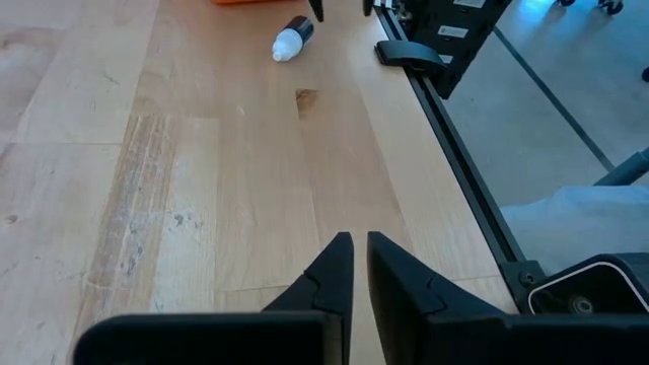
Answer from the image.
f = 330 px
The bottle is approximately 17 millimetres in width.
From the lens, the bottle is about 230 millimetres away.
